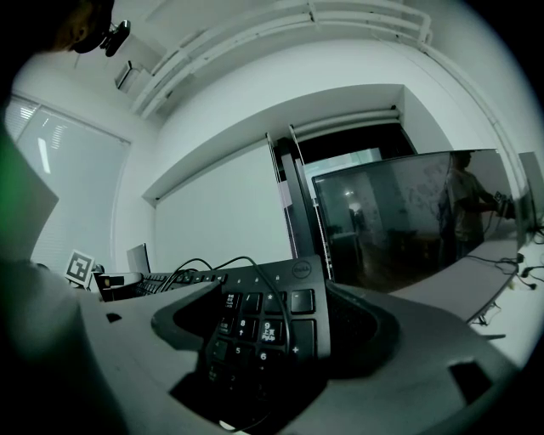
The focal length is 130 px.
pixel (251, 210) z distance from camera = 63.5 centimeters
lens-to-pixel (357, 251) distance = 14.8 centimeters
pixel (327, 115) camera distance = 56.1 centimeters
more remote of pixel (278, 131) and pixel (235, 123) = Pixel (278, 131)
